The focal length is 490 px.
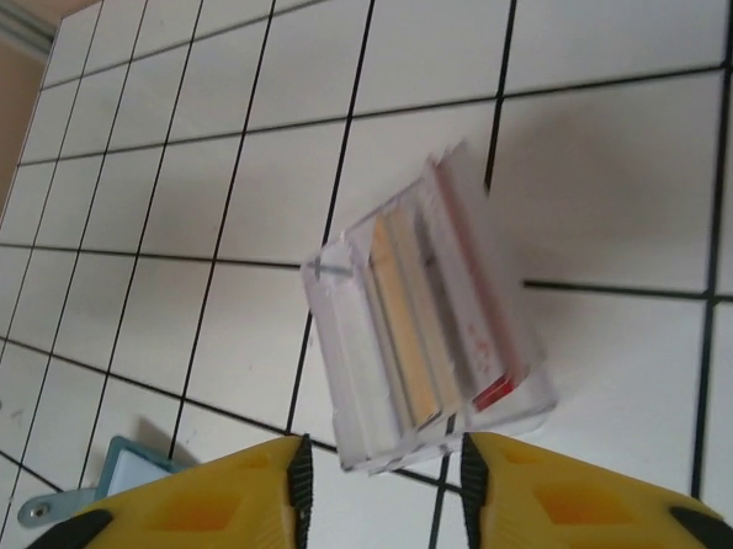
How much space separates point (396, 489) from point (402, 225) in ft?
0.438

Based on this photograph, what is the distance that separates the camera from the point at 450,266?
177mm

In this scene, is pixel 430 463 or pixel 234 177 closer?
pixel 430 463

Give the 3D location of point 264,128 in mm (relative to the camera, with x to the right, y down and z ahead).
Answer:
(-75, -107, 360)

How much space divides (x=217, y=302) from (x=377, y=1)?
0.760 ft

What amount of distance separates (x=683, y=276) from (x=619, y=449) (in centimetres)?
7.5

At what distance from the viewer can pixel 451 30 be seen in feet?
0.940

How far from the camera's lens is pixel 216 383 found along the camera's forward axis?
0.327m

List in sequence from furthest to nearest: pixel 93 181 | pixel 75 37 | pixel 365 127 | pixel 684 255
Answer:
pixel 75 37, pixel 93 181, pixel 365 127, pixel 684 255

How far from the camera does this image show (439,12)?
29.4 centimetres

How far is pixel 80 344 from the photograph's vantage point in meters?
0.429

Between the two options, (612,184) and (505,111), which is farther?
(505,111)

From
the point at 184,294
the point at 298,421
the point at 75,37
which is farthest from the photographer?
the point at 75,37

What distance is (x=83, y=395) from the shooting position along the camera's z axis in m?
0.409

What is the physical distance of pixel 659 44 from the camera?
220 millimetres

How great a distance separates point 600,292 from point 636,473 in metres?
0.074

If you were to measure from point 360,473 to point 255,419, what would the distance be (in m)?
0.082

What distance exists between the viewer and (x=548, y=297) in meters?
0.222

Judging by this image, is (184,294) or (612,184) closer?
(612,184)

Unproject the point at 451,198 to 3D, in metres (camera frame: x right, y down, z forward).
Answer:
(0.031, -0.027, 0.175)

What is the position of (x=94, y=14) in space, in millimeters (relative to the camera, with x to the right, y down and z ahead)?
(-318, -305, 574)

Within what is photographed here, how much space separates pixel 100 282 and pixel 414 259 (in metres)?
0.352

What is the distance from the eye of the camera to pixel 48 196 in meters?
0.532
